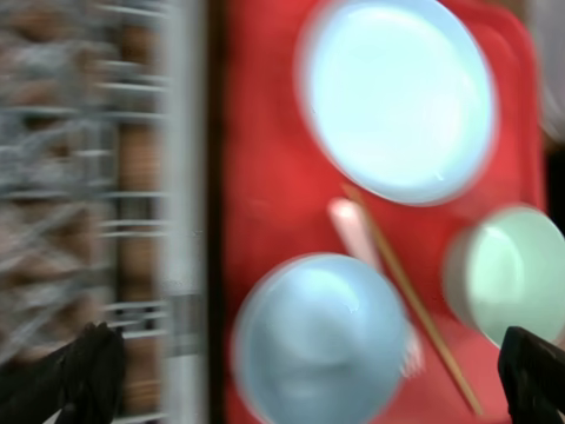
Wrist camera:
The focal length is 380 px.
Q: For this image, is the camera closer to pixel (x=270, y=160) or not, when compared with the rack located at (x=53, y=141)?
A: nope
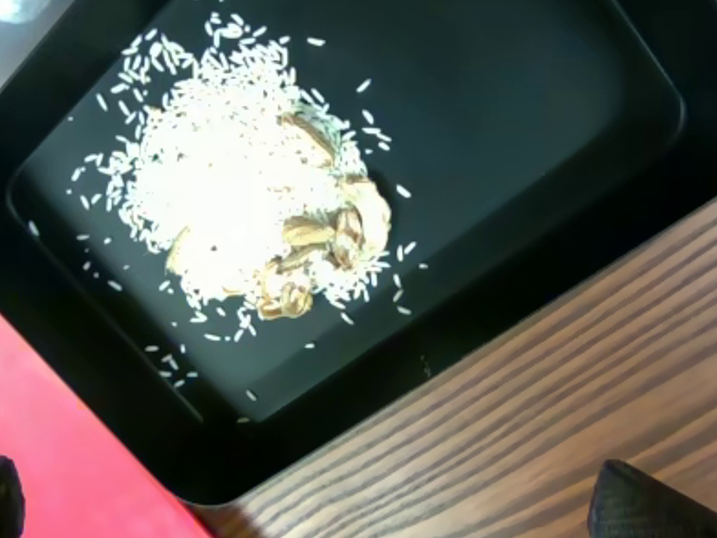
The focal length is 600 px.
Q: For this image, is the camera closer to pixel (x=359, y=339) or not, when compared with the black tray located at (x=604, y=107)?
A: nope
